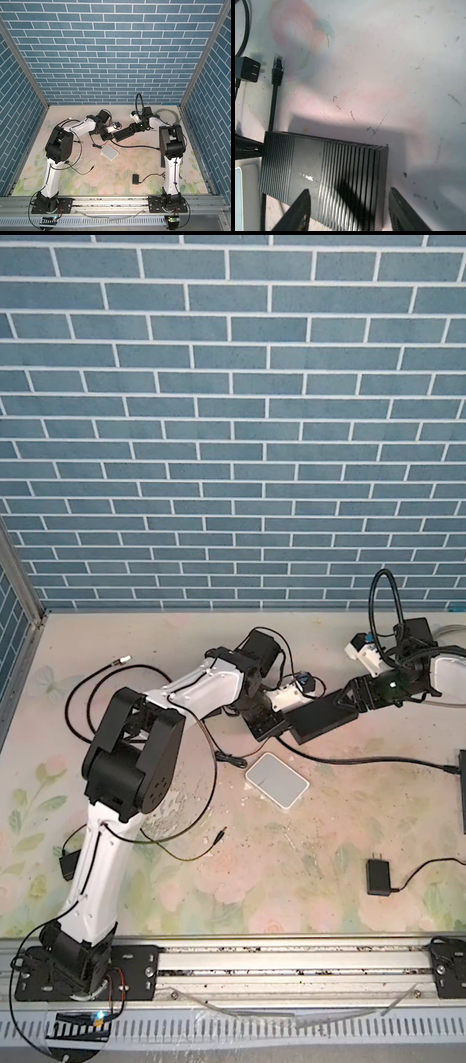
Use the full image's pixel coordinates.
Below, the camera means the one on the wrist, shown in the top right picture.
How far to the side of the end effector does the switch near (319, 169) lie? left by 2 centimetres
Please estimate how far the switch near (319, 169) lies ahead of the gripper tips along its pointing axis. 2 centimetres
